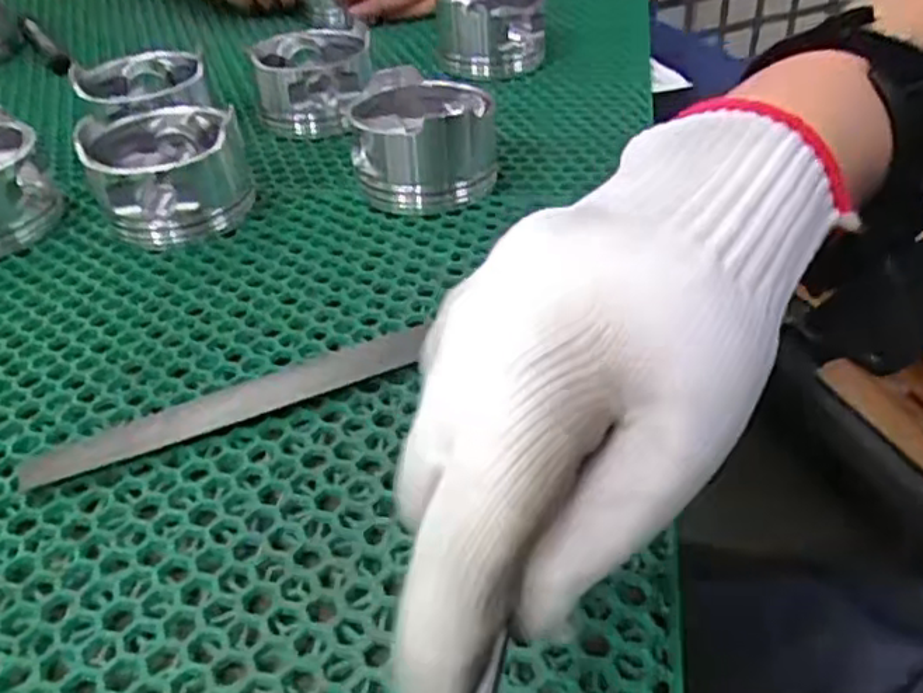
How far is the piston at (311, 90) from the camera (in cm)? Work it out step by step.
Opposite edges: (252, 71), (372, 71)
True span ≈ 7.7 cm
Apparent span = 372 - 252 = 120 px
Focal length ≈ 820 px
Depth = focal length * true span / apparent span = 820 * 7.7 / 120 = 52.6 cm
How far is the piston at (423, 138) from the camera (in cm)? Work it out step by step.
Opposite edges: (350, 152), (497, 152)
True span ≈ 8.0 cm
Apparent span = 497 - 350 = 147 px
Depth = focal length * true span / apparent span = 820 * 8.0 / 147 = 44.6 cm
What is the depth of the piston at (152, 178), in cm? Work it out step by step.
Opposite edges: (87, 178), (254, 178)
True span ≈ 8.9 cm
Apparent span = 254 - 87 = 167 px
Depth = focal length * true span / apparent span = 820 * 8.9 / 167 = 43.7 cm
